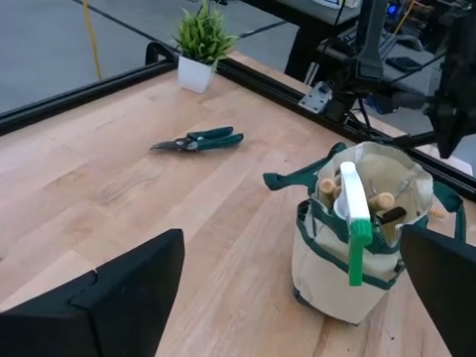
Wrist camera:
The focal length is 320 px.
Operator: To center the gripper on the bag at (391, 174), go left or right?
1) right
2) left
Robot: 1
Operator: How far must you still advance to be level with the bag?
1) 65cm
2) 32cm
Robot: 2
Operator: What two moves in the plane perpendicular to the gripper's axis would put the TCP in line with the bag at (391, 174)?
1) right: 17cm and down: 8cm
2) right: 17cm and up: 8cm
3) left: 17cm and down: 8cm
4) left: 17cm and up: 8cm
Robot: 1
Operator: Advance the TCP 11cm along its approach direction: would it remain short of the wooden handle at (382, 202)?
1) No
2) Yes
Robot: 2
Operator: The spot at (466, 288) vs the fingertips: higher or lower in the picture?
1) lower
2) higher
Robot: 1
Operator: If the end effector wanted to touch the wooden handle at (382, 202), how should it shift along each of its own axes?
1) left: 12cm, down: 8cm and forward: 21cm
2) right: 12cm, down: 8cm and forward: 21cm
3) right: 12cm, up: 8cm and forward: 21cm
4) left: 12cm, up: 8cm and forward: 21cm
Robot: 2
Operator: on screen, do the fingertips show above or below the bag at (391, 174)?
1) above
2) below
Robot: 2
